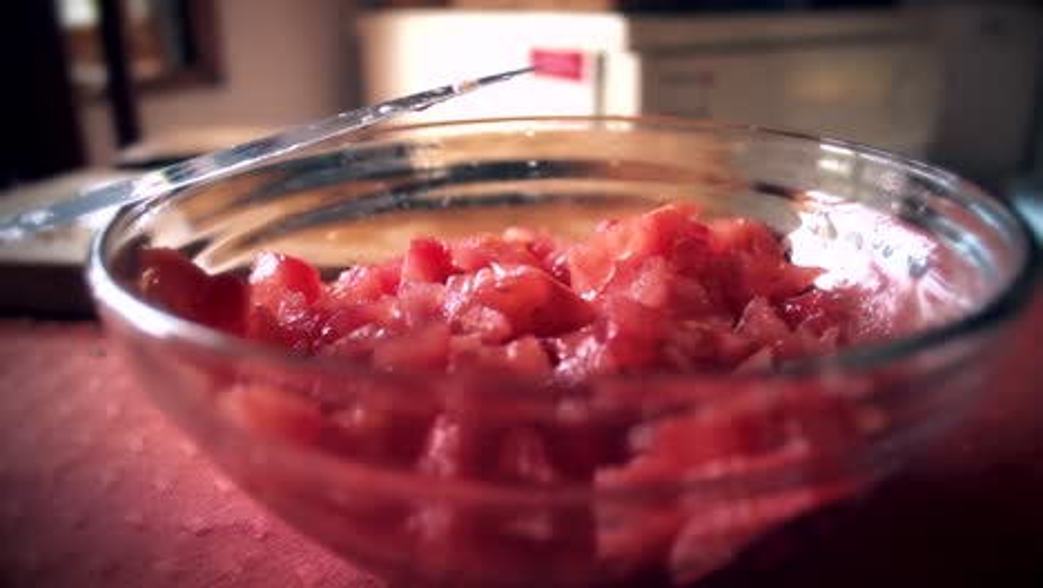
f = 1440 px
(1) Taking the surface at (647, 442) as the closer one, how much farther is the diced tomato at (520, 299)?
(A) 5.5 centimeters
(B) 41.3 centimeters
(C) 10.8 centimeters
(D) 21.1 centimeters
Solution: A
(2) Taking the surface at (246, 404) as the closer one, how much farther is the surface at (852, 185)?
(A) 0.8 centimeters
(B) 8.1 centimeters
(C) 3.8 centimeters
(D) 1.8 centimeters
Solution: B
(3) Determine the distance from the diced tomato at (520, 299) to the surface at (342, 183).
(A) 7.3 centimeters
(B) 3.6 centimeters
(C) 14.6 centimeters
(D) 1.8 centimeters
Solution: A
(4) What's the depth of the surface at (342, 183) in this frame?
(A) 42.5 centimeters
(B) 29.9 centimeters
(C) 60.4 centimeters
Solution: B
